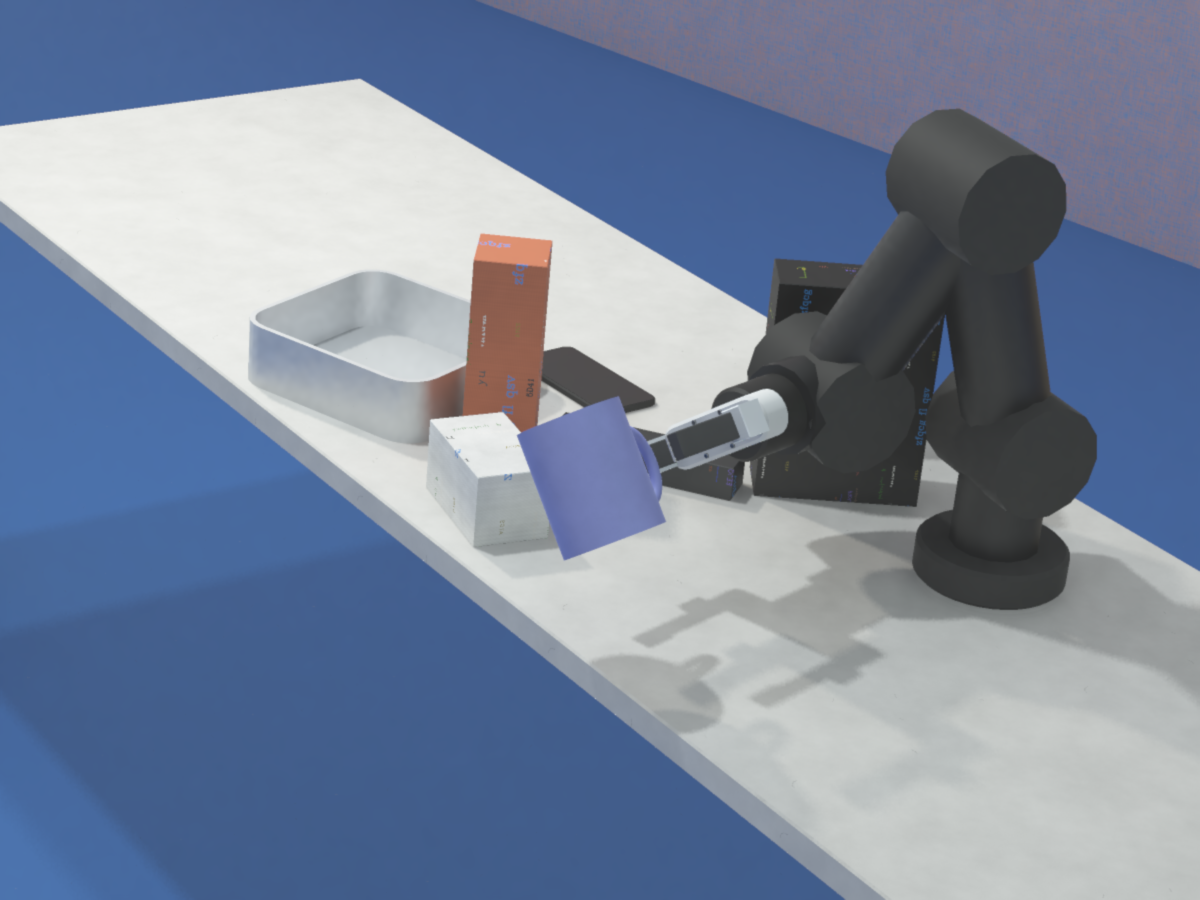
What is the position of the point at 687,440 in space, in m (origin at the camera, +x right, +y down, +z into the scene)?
(0.072, -0.008, 2.314)

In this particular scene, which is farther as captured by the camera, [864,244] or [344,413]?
[864,244]

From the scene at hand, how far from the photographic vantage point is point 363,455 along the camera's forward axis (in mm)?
2702

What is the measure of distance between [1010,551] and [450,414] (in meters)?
0.580

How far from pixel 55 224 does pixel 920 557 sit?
1.153 meters

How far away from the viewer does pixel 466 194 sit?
11.057ft

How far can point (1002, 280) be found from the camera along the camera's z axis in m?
2.391

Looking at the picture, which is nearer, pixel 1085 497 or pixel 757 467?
pixel 757 467

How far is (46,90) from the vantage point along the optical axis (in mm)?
5970

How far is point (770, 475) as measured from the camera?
268.4cm

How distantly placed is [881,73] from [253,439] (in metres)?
2.053

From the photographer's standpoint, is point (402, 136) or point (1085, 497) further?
point (1085, 497)

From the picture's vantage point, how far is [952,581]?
2.525 metres

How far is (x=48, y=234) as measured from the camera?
3.143 metres

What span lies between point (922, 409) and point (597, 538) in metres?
0.504

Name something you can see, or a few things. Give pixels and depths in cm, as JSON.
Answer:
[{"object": "bin", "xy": [371, 336], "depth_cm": 295.4}]

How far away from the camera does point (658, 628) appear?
2.442 m

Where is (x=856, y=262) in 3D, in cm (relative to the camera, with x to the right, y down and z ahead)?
(49.9, -36.5, 545.8)
